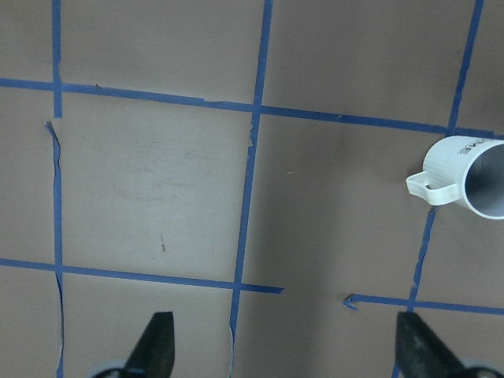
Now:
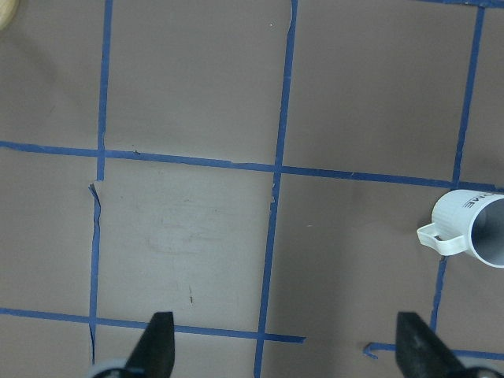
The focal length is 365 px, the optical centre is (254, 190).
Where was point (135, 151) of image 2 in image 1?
[96, 85]
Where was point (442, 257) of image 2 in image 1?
[432, 207]
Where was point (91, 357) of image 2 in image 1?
[59, 306]
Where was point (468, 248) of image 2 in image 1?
[461, 198]
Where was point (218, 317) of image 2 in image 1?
[192, 267]
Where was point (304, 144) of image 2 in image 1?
[287, 80]
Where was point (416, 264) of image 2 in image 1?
[403, 216]
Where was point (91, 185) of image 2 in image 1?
[48, 123]
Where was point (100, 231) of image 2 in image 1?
[61, 174]
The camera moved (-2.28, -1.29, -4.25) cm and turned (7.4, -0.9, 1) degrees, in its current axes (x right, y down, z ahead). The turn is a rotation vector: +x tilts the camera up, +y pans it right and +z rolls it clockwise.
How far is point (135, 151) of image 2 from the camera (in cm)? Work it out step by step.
Match in image 1: (96, 85)
Lens distortion: small
With the camera's turn undone = (96, 85) rotated by (-7.4, 0.9, -1) degrees = (106, 138)
Disparity in x = 106 - 135 = -29 px
Pixels from centre = 106 - 254 = -148 px
Depth = (focal length · move right - pixels from centre · move ahead) / disparity = (365 · (-2.28) - (-148) · (-4.25)) / (-29) = (-832.2 - 629) / (-29) = -1461.2 / (-29) = 50.4 cm
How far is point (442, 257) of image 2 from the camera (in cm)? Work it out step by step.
Match in image 1: (432, 207)
Lens distortion: small
With the camera's turn undone = (432, 207) rotated by (-7.4, 0.9, -1) degrees = (442, 252)
Disparity in y = 252 - 257 = -5 px, too small to triangulate
Depth by eye ≈ 50.9 cm
